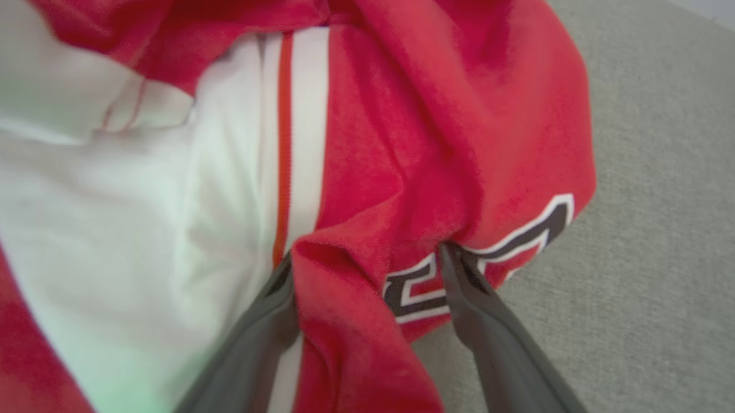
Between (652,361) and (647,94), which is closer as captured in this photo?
(652,361)

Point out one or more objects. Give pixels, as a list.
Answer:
- broad white panel (117,225)

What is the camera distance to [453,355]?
0.097m

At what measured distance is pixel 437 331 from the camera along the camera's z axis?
9.9cm

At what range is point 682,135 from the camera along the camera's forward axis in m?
0.146

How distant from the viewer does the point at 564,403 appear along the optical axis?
54mm

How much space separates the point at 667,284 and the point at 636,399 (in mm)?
45

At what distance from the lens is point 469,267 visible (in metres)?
0.088

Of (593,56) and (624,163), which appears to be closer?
(624,163)

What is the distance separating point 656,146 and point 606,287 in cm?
7.8

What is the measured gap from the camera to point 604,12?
0.183m

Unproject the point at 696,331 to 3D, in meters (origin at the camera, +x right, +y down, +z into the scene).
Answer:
(0.124, 0.047, 0.110)

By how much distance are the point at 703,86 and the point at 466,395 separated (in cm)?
21.3

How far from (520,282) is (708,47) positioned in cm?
22.4

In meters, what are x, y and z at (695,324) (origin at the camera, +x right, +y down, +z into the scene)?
(0.124, 0.044, 0.111)

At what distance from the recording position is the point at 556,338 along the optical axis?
10.3 cm

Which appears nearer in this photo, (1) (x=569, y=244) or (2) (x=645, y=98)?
(1) (x=569, y=244)

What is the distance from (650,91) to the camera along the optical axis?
15.6 cm
